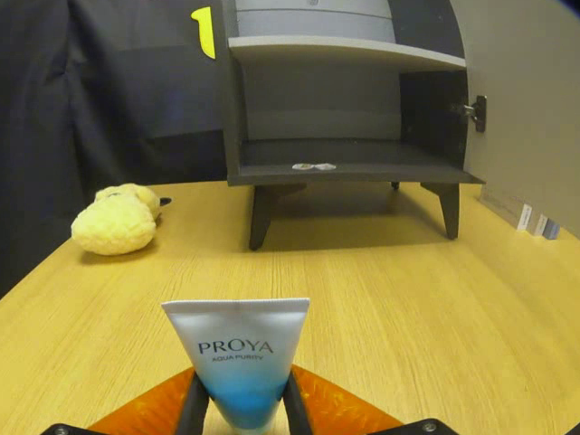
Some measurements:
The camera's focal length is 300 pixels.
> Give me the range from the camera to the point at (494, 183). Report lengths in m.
0.318 m.
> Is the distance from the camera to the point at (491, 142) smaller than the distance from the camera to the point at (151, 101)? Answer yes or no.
Yes.
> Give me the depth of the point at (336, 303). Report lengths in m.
0.312 m.
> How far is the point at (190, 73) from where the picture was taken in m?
0.741 m.
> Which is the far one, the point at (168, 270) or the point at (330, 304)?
The point at (168, 270).
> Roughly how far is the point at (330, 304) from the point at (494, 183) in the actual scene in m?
0.278 m.
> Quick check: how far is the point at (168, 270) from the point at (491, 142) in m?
0.474 m.
